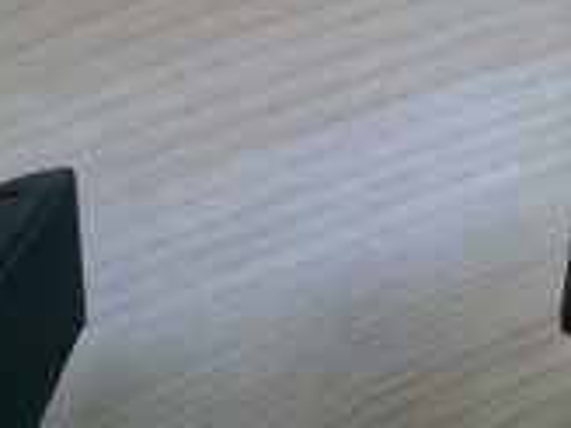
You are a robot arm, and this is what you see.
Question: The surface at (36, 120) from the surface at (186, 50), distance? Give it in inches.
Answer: 1.3

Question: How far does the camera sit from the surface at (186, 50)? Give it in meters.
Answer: 0.152

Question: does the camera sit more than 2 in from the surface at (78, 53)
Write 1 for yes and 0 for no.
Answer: 1

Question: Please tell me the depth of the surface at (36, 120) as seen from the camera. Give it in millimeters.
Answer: 140

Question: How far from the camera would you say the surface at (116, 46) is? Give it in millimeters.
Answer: 149

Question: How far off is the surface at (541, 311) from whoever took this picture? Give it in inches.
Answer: 5.4

